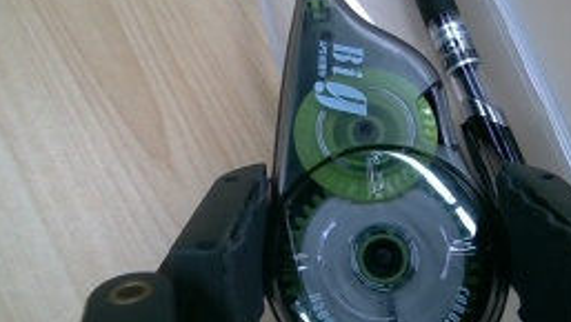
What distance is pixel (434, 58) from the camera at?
Looks like 0.161 m.
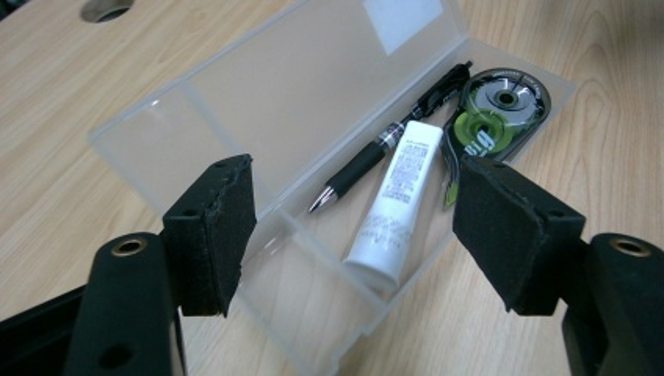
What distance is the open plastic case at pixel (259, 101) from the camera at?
Looks like 0.159 m.
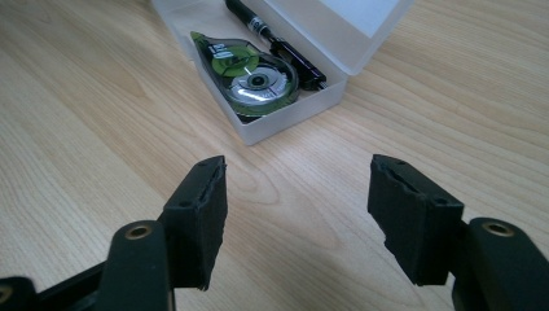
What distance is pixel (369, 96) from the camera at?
Looks like 0.183 m.
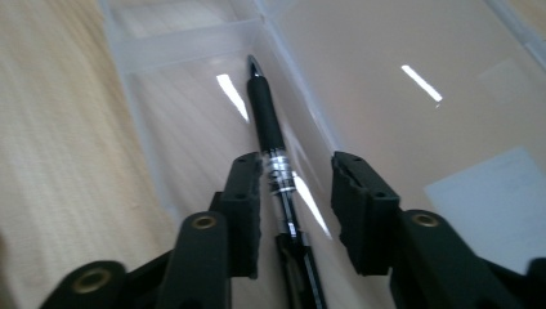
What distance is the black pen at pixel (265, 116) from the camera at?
Looks like 0.117 m.
